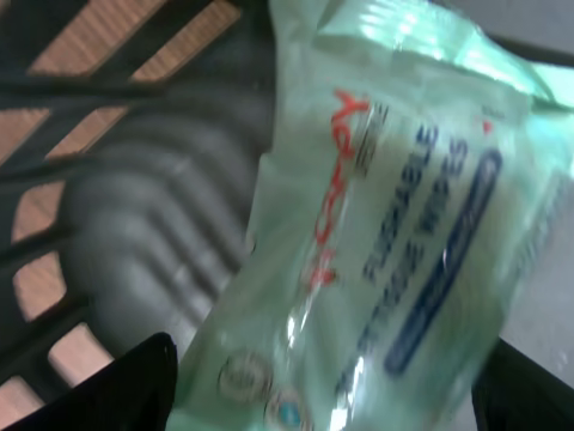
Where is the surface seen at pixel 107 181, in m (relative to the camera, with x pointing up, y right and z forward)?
(0.011, -0.056, 0.126)

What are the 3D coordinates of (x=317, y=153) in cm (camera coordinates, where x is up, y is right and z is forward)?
(1.3, 0.7, 8.1)

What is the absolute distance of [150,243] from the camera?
5.20 inches

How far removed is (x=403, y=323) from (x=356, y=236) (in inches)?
0.77

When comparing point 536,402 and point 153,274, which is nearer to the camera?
point 536,402

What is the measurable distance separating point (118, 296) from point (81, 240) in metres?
0.02

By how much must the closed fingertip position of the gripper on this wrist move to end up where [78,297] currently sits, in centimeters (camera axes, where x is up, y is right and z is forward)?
(0.6, -7.9, 4.5)

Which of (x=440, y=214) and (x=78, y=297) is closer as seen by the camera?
(x=440, y=214)

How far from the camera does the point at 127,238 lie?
0.13 m

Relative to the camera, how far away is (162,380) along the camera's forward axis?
0.09m

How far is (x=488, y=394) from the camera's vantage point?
72 mm

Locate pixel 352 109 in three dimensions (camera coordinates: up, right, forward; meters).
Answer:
(0.021, 0.013, 0.077)

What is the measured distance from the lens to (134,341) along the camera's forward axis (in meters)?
0.14

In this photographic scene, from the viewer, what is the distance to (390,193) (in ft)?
0.24

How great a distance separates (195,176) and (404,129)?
7.1 centimetres

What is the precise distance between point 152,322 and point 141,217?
0.04 metres

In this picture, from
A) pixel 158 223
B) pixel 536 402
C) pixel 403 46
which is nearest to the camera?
pixel 536 402

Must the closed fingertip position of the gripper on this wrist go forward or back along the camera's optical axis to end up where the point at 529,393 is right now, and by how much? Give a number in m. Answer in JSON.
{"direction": "back", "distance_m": 0.032}

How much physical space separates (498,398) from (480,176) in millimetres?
42

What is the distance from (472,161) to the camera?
2.85 inches

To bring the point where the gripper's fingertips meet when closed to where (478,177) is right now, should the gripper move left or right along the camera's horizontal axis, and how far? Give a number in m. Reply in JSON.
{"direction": "right", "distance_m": 0.031}

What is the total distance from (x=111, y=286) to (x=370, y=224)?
0.333ft

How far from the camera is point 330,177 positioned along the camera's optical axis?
0.08m

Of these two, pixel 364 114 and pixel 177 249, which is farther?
pixel 177 249

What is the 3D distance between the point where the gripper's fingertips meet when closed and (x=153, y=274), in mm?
67

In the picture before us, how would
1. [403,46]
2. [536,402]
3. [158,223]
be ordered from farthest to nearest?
1. [158,223]
2. [403,46]
3. [536,402]

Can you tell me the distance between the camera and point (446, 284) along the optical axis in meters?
0.07
